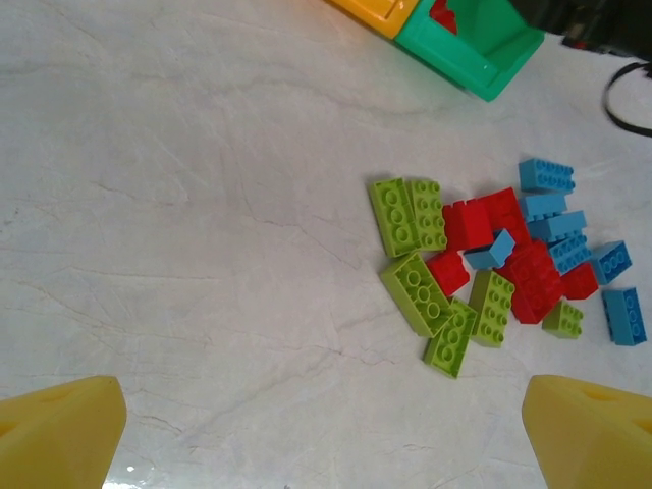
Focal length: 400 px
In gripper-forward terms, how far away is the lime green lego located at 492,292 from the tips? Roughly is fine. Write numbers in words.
two hundred thirty-seven millimetres

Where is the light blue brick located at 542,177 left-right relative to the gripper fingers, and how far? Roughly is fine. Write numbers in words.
two hundred thirty-four millimetres right

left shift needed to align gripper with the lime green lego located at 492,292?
no

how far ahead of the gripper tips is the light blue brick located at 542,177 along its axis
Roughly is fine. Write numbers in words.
three hundred thirty-eight millimetres

